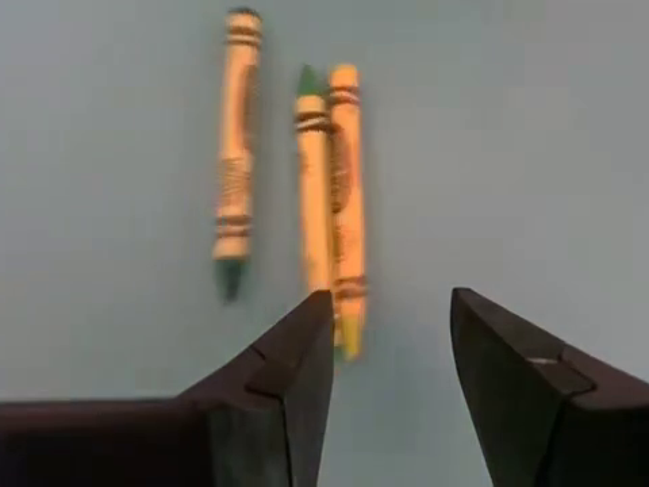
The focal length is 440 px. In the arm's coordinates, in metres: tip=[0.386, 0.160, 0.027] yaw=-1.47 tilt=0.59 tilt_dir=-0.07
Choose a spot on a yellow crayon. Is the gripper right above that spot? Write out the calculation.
Yellow crayon: pixel (349, 284)
Where the gripper would land: (372, 321)
Offset right in the image: about -0.008 m
Offset up in the image: about 0.011 m
Image right, in the arm's axes = (cos(yaw), sin(yaw)) = (cos(-1.47), sin(-1.47)) = (0.101, -0.995)
Image up, in the arm's axes = (-sin(yaw), cos(yaw)) = (0.995, 0.101)
Move = offset right * image right + offset up * image up = -0.008 * (0.101, -0.995) + 0.011 * (0.995, 0.101) = (0.010, 0.009) m
Target = tip + move = (0.386, 0.160) + (0.010, 0.009) = (0.396, 0.169) m
Length of the move = sqrt(0.010^2 + 0.009^2) = 0.013 m
Lined up (within 0.02 m)? 0.013 < 0.02, so yes
